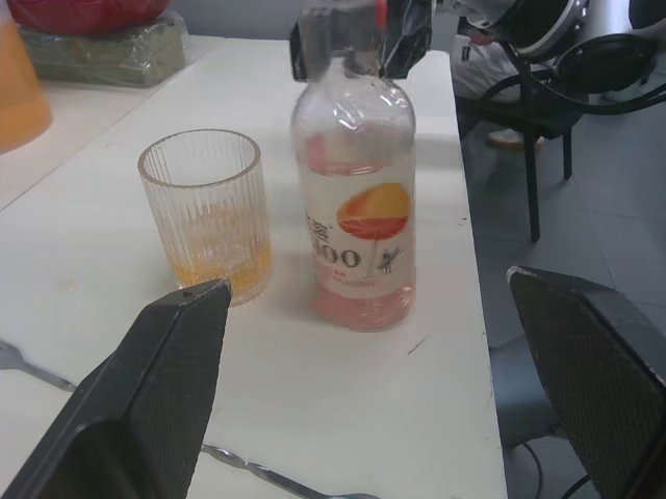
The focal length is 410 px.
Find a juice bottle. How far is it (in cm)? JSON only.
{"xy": [352, 120], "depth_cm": 18.2}
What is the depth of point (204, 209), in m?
0.217
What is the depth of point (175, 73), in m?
0.568
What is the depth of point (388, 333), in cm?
25.3
